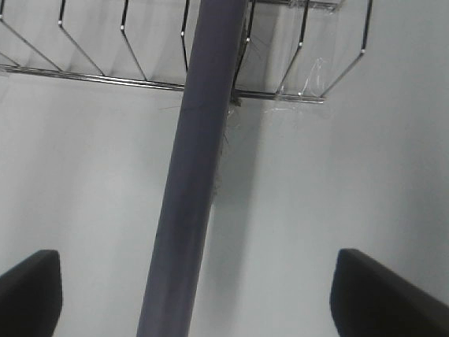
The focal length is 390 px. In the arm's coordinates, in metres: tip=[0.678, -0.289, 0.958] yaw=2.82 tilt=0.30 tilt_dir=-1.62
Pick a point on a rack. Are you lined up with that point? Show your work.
Rack: at (12, 66)
Where the gripper would land: (211, 192)
Gap right in the picture ≈ -0.176 m
Gap up in the picture ≈ 0.108 m
Picture right, in the arm's axes = (cos(yaw), sin(yaw)) = (cos(2.82), sin(2.82)) = (-0.949, 0.316)
Picture up, in the arm's axes = (-sin(yaw), cos(yaw)) = (-0.316, -0.949)
Move = gap right · picture right + gap up · picture up = -0.176 · (-0.949, 0.316) + 0.108 · (-0.316, -0.949) = (0.133, -0.158) m
New position = tip + move = (0.678, -0.289) + (0.133, -0.158) = (0.811, -0.447) m
Length of the move = √(0.133² + (-0.158)²) = 0.207 m
Lined up (within 0.02 m)? 0.207 ≥ 0.02, so no
